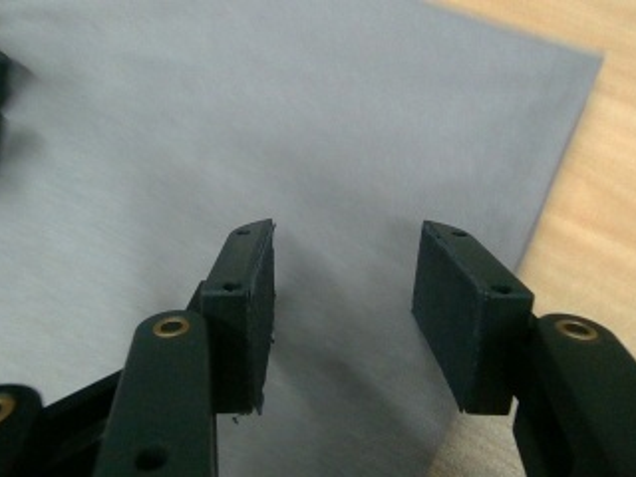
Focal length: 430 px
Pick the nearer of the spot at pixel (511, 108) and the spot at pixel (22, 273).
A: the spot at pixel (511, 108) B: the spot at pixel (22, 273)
B
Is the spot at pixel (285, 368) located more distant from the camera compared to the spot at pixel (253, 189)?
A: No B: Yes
A
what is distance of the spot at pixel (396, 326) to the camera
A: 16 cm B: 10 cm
B
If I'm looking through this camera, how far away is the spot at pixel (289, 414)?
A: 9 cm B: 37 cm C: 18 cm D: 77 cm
A
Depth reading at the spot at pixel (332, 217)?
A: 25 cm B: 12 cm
B
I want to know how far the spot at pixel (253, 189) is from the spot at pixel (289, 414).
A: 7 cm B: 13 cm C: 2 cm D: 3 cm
A
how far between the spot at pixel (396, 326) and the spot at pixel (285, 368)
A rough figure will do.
3 cm.
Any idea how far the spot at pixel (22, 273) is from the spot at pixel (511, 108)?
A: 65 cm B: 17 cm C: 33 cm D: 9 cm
B
